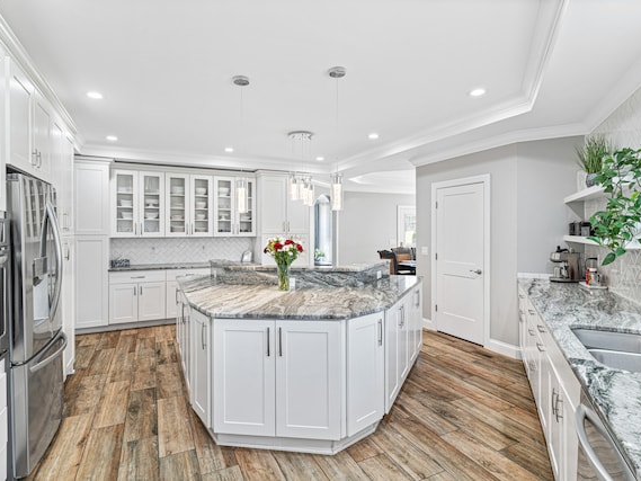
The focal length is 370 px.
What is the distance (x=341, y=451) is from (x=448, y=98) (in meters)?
2.93

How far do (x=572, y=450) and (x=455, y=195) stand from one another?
3.51 meters

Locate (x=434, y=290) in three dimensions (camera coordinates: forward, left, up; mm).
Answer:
(5006, -1508, -659)

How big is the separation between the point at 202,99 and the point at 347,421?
2.86 m

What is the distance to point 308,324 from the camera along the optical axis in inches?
89.8

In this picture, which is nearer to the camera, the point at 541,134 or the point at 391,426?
the point at 391,426

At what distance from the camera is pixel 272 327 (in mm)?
2282

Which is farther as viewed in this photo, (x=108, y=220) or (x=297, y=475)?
(x=108, y=220)

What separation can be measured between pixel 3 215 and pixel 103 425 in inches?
62.5

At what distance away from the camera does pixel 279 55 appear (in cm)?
254

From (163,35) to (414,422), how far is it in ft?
10.0

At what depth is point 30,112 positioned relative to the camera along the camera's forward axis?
2.40m

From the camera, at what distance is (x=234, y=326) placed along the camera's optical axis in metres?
2.29

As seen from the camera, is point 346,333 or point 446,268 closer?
point 346,333

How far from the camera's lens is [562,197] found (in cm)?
390

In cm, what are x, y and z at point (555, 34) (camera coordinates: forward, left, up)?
(210, -130, 114)

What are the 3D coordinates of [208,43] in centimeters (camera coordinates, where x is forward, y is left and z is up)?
(237, 71, 126)

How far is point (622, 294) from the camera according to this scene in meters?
2.88

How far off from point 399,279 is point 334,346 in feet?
5.40

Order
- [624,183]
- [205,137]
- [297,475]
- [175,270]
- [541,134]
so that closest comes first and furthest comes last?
1. [297,475]
2. [624,183]
3. [541,134]
4. [205,137]
5. [175,270]

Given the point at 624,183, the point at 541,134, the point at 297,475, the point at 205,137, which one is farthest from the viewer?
the point at 205,137

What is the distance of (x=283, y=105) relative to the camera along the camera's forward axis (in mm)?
3504

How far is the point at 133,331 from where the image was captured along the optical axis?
16.8ft
